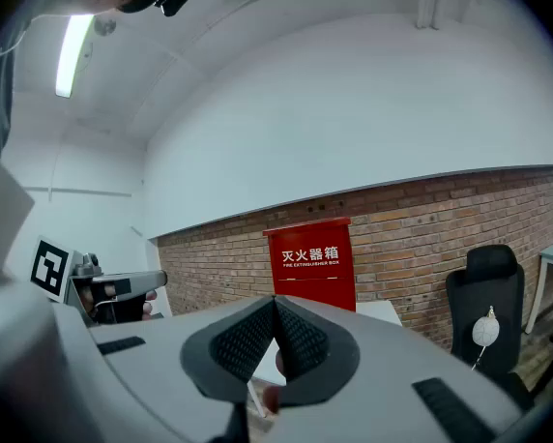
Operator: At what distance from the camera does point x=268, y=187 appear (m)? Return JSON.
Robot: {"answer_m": 0.903}
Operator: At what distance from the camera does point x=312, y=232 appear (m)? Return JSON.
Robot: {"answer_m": 0.546}
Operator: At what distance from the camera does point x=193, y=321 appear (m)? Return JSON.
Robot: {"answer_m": 0.063}
